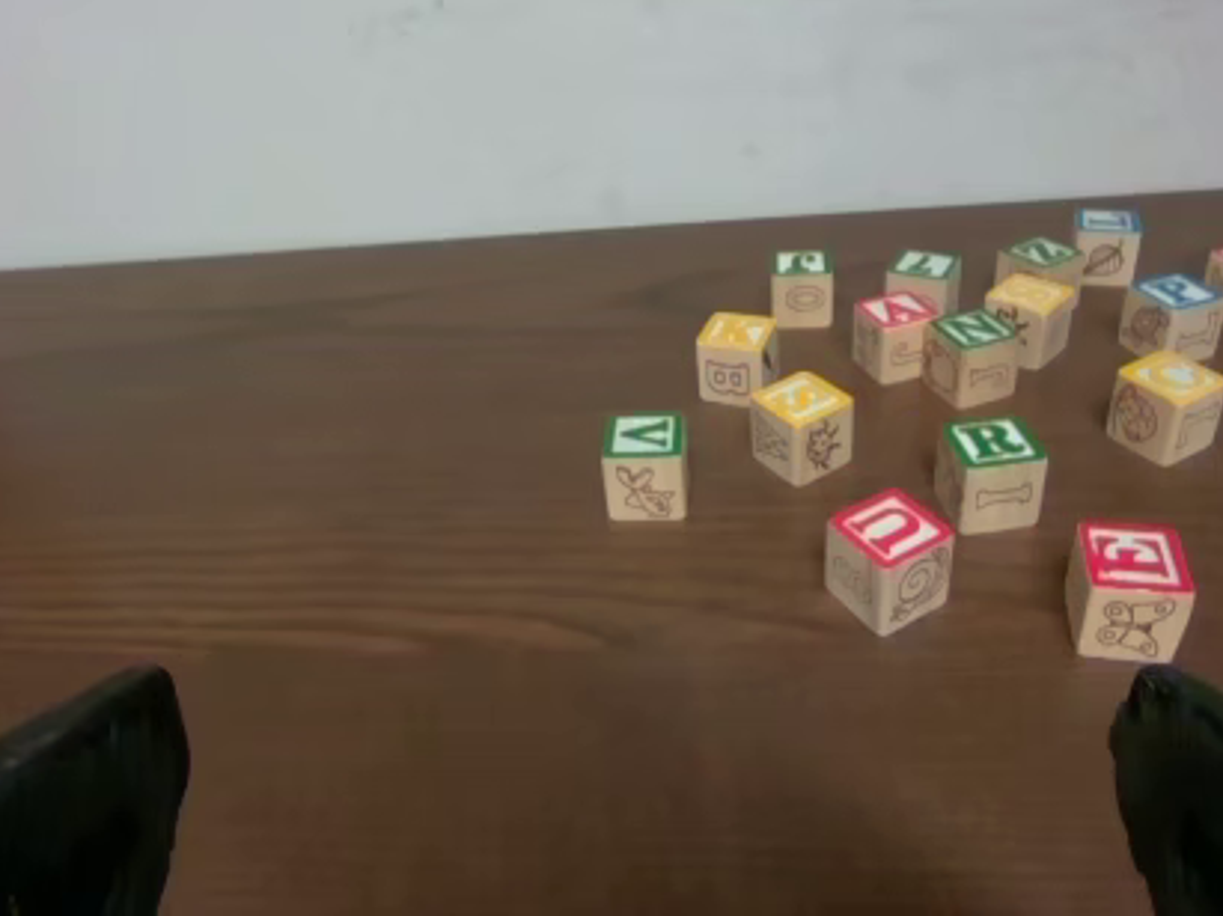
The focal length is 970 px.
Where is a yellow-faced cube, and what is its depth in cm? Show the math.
Location: (801, 408)
Opposite edges: (803, 373), (803, 483)
Apparent size = 483 - 373 = 110 px
Physical size ≈ 4.4 cm
Distance from the camera = focal length * physical size / apparent size = 970 * 4.4 / 110 = 38.8 cm
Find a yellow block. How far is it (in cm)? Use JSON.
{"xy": [1164, 376], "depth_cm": 37.3}
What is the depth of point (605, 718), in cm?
29.7
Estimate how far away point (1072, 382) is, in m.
0.429
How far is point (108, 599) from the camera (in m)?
0.363
